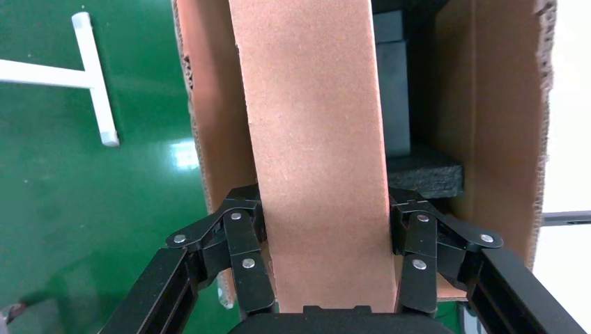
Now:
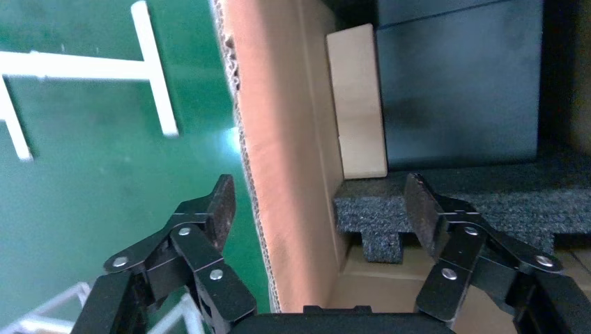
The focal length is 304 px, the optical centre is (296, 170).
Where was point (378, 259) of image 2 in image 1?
hidden
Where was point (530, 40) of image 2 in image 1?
[400, 70]
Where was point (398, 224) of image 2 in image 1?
hidden
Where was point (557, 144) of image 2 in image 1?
[426, 146]
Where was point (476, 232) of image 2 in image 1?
on the gripper
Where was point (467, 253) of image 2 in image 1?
on the gripper
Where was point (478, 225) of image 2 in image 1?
on the gripper
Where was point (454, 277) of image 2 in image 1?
on the gripper
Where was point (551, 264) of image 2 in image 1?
on the gripper
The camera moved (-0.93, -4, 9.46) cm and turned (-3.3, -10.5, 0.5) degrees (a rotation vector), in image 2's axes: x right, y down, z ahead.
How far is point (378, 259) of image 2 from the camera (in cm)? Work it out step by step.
Same point in image 1: hidden, so can't triangulate
Depth: about 36.3 cm
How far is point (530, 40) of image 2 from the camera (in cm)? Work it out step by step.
Same point in image 1: (400, 70)
Lens distortion: small
Without the rotation = (400, 70) rotated by (3.3, 10.5, -0.5) degrees = (469, 39)
Parallax in x = 469 - 530 = -61 px
Pixels from centre = 469 - 296 = 173 px
Depth = (focal length * move right - pixels from centre * move ahead) / parallax = (304 * (-0.93) - 173 * 9.46) / (-61) = (-282.72 - 1636.58) / (-61) = -1919.3 / (-61) = 31.5 cm
